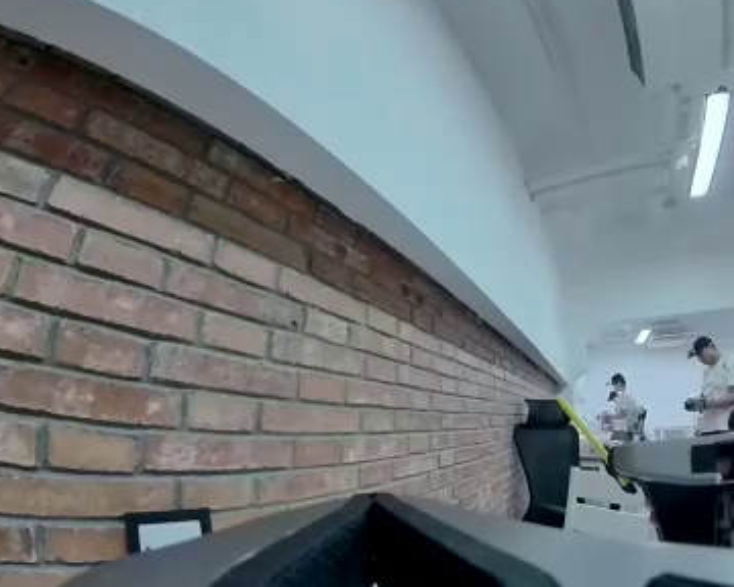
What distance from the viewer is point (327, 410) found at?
536 millimetres

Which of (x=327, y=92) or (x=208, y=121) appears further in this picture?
(x=327, y=92)

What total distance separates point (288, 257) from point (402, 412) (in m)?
0.46

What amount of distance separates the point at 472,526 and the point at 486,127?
72.64 inches

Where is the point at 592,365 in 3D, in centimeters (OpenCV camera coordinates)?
(343.2, 100.9, 397.5)

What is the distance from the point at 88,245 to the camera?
302 mm

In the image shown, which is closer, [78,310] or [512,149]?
[78,310]

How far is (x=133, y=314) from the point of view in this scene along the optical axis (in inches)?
13.00

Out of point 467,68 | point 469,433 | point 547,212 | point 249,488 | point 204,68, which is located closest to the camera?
point 204,68

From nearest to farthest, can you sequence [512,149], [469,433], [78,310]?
1. [78,310]
2. [469,433]
3. [512,149]

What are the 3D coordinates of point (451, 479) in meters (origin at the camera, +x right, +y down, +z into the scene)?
(0.272, 0.584, 0.842)

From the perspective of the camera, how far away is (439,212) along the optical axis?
75.6 centimetres

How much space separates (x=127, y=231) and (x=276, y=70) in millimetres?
313

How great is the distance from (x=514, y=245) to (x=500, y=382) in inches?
26.39

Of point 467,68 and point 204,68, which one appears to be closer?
point 204,68

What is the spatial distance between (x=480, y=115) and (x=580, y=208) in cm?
193.8

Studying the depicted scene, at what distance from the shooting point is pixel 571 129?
206.7 cm

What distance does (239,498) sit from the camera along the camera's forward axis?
0.37m

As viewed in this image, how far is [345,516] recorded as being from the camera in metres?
0.09

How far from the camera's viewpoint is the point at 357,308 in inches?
26.15

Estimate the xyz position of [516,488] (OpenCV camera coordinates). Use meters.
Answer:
(0.845, 1.059, 1.397)

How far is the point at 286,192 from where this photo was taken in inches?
22.48

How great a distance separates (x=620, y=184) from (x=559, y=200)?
22.93 inches
